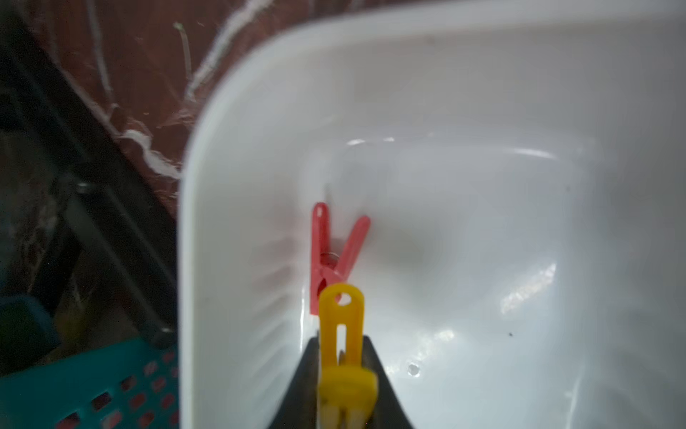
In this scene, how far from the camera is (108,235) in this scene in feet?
0.483

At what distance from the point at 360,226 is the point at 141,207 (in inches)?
6.04

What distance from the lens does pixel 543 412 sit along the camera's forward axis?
10.2cm

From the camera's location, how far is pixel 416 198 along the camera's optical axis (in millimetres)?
110

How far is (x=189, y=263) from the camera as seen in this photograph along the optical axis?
0.086 metres

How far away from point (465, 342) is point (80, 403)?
197 mm

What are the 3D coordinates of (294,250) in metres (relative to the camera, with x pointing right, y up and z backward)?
(-0.024, -0.021, -0.137)

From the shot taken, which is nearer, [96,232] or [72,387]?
[72,387]

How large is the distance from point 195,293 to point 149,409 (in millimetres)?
114

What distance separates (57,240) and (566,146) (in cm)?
30.2

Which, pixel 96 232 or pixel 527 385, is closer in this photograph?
pixel 527 385

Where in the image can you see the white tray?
(483, 93)

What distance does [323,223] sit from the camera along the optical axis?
0.416 ft

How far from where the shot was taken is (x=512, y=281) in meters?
0.101

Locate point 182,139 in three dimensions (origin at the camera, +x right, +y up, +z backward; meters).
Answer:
(-0.107, 0.046, -0.167)

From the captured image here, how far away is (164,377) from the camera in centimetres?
15.9

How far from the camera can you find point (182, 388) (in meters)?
0.093

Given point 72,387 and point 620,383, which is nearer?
point 620,383

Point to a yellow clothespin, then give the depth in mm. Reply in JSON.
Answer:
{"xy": [342, 319], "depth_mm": 79}
